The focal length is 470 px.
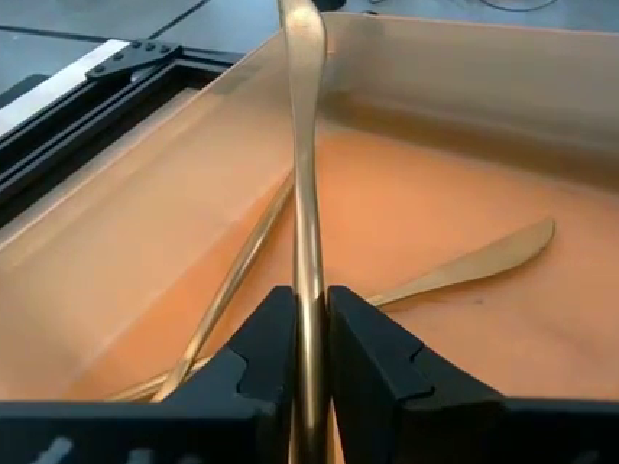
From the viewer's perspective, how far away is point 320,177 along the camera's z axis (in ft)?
0.837

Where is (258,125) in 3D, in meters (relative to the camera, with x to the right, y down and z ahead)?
(-0.028, -0.057, 0.247)

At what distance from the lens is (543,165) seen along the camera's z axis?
22.5cm

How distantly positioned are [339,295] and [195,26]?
3.024 meters

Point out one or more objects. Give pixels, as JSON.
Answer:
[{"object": "bronze-gold utensil", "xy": [300, 155]}]

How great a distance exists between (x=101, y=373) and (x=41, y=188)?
15.9 cm

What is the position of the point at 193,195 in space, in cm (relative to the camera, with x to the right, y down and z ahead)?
(-5.8, -1.8, 23.0)

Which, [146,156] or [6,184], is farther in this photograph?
[6,184]

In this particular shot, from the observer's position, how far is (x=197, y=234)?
234 millimetres

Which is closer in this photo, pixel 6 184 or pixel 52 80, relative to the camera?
pixel 6 184

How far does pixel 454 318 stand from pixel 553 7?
2.332m

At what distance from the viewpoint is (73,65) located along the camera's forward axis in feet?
1.460

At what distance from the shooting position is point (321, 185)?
0.821 ft

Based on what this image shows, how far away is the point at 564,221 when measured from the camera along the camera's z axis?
21.2cm

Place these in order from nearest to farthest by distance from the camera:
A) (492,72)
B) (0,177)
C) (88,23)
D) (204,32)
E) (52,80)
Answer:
(492,72) → (0,177) → (52,80) → (204,32) → (88,23)

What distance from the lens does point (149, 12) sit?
10.302 feet

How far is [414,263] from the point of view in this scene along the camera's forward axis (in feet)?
0.678

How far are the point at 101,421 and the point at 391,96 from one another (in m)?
0.244
